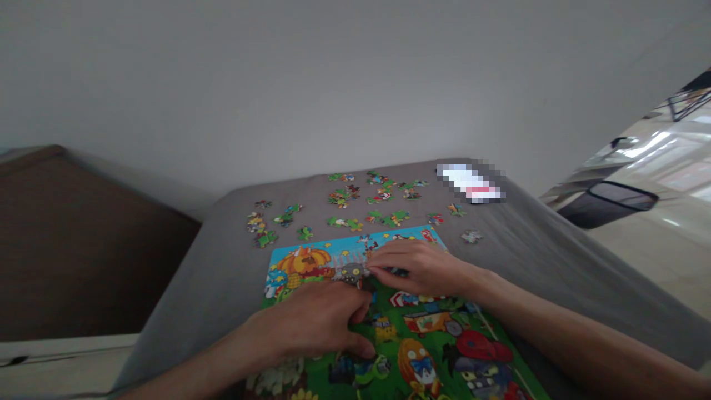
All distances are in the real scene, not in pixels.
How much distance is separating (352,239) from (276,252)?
0.14 metres

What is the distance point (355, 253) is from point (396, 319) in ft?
0.41

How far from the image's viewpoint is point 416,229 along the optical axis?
33.3 centimetres

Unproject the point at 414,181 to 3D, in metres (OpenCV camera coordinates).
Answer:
(0.131, -0.062, 0.437)

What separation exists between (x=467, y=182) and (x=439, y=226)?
0.605 feet

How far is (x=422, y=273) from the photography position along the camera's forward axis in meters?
0.19

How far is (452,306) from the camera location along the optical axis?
233 millimetres

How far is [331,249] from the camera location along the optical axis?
312 mm

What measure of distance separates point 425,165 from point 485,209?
0.21 meters

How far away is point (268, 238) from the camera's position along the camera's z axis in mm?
338

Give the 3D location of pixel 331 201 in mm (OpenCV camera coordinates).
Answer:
(-67, 1, 403)

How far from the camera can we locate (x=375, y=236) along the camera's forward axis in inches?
12.89

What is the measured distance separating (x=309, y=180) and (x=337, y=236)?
0.23 metres

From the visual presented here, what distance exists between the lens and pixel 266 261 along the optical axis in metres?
0.30

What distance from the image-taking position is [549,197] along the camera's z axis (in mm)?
1122

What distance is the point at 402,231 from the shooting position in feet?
1.09

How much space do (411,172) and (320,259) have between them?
345mm

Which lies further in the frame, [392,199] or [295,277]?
[392,199]

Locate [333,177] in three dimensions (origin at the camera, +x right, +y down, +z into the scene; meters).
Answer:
(-0.072, -0.081, 0.468)
